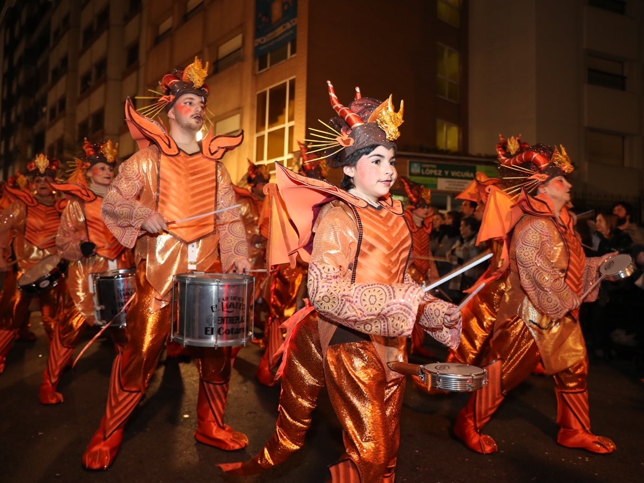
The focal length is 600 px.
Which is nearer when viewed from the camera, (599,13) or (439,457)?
(439,457)

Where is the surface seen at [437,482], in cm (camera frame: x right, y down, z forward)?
(75, 156, 391)

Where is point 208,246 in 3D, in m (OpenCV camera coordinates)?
(-0.78, 0.03, 4.20)

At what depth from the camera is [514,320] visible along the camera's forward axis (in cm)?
444

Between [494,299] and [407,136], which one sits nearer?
[494,299]

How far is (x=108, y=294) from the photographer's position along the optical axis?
435 centimetres

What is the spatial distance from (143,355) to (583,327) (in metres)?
7.61

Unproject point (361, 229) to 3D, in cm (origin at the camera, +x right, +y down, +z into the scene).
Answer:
(18, -5, 272)

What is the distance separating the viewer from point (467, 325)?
206 inches

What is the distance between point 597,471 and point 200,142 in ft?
11.8

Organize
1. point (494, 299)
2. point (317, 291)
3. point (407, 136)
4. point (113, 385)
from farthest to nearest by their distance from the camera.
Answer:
point (407, 136)
point (494, 299)
point (113, 385)
point (317, 291)

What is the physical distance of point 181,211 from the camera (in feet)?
13.5

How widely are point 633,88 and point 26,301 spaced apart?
22.8 m

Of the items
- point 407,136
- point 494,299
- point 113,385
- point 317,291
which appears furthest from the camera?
point 407,136

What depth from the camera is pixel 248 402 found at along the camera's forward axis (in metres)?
5.78

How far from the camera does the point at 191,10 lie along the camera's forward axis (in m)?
24.3

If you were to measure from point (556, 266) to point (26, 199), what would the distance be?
623cm

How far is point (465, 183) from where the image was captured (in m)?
19.0

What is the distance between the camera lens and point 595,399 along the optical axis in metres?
6.12

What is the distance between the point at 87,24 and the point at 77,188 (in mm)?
33971

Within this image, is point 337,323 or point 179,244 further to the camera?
point 179,244

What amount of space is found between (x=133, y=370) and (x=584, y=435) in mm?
3263

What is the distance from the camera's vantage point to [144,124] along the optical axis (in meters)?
4.10
